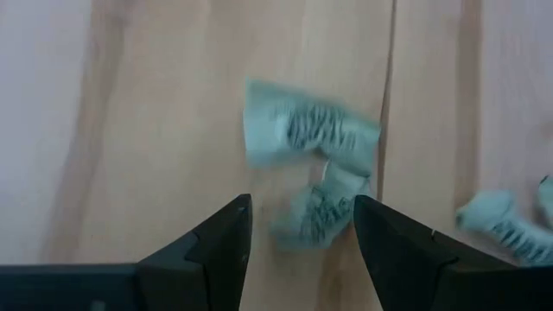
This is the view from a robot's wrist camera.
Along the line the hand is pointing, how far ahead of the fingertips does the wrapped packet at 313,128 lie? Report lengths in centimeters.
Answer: Approx. 1.3 cm
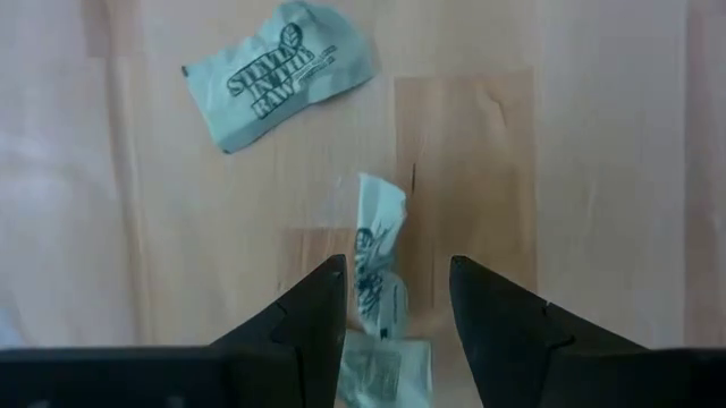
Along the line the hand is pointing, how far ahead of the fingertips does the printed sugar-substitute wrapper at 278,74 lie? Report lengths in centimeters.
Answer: Approx. 3.0 cm
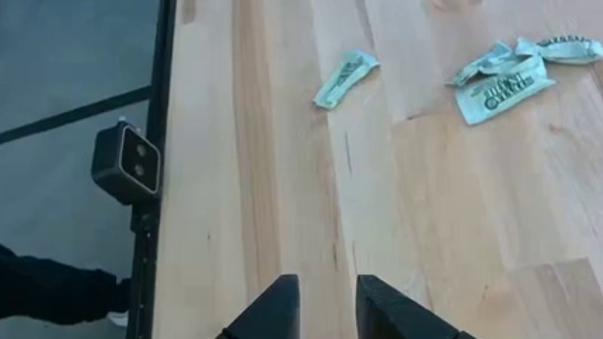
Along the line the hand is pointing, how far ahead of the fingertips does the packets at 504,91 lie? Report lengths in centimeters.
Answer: Approx. 22.1 cm
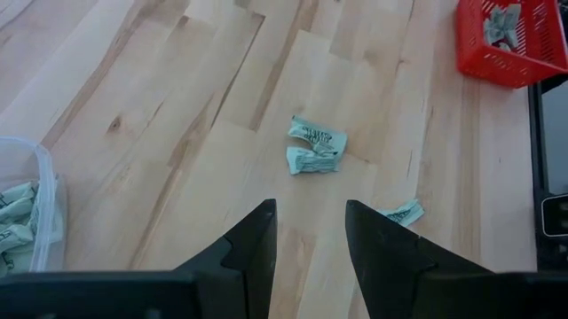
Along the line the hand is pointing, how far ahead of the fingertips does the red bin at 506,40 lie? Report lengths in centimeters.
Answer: Approx. 33.1 cm
